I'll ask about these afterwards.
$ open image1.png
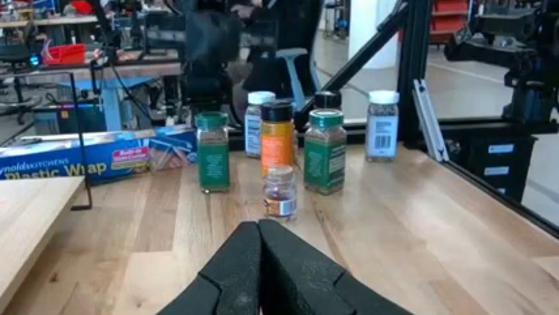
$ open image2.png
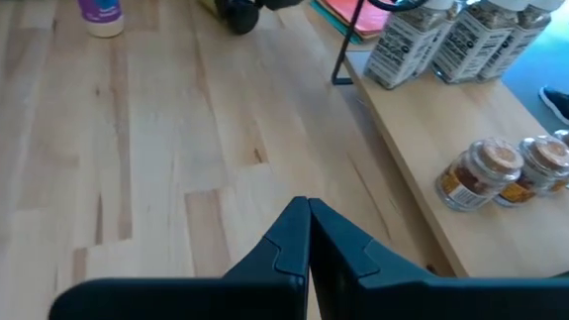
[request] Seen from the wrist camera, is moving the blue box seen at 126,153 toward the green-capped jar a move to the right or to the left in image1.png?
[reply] right
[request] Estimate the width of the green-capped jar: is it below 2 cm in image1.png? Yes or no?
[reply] no
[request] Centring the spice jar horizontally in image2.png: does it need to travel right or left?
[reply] left
